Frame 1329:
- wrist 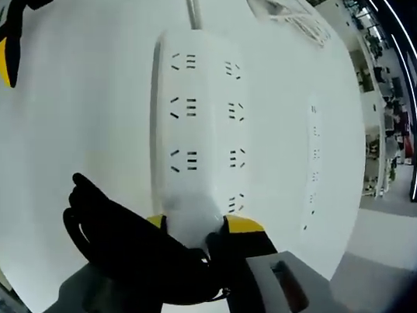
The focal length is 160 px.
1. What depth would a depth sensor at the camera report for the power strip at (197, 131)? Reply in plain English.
From the viewpoint of this photo, the power strip at (197, 131) is 5.4 in away.
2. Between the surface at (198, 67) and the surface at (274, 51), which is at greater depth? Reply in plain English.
Comparing how far the surface at (198, 67) and the surface at (274, 51) are from the camera, the farther is the surface at (274, 51).
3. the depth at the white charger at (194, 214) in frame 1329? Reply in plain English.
The white charger at (194, 214) in frame 1329 has a depth from the camera of 5.0 in.
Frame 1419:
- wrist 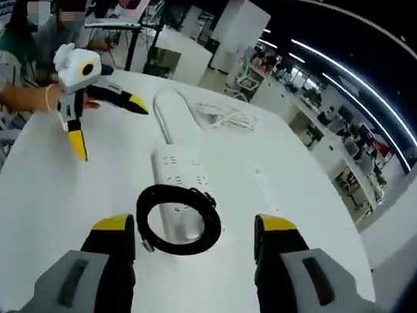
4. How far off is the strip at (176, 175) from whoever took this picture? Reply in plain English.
The strip at (176, 175) appears at a camera distance of 11.0 in.
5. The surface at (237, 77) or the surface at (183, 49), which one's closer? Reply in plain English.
Of the surface at (183, 49) and the surface at (237, 77), the shallower in depth is the surface at (183, 49).
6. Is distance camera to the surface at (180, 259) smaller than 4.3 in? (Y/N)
N
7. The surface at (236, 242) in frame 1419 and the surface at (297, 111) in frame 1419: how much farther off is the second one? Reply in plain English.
Relative to the surface at (236, 242) in frame 1419, the surface at (297, 111) in frame 1419 is further back by 85.6 in.
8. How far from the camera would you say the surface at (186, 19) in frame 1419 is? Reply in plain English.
The camera's distance to the surface at (186, 19) in frame 1419 comes out to 153.5 in.
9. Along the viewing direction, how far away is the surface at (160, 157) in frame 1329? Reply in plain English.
The camera is separated from the surface at (160, 157) in frame 1329 by 5.4 in.
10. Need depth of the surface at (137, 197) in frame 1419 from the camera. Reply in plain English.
From where the picture was taken, the surface at (137, 197) in frame 1419 is about 9.7 in away.
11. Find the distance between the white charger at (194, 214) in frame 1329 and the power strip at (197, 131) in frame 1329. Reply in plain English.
The segment joining the white charger at (194, 214) in frame 1329 and the power strip at (197, 131) in frame 1329 has a length of 2.7 in.
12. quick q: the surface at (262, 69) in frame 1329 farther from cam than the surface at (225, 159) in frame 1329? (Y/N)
Y
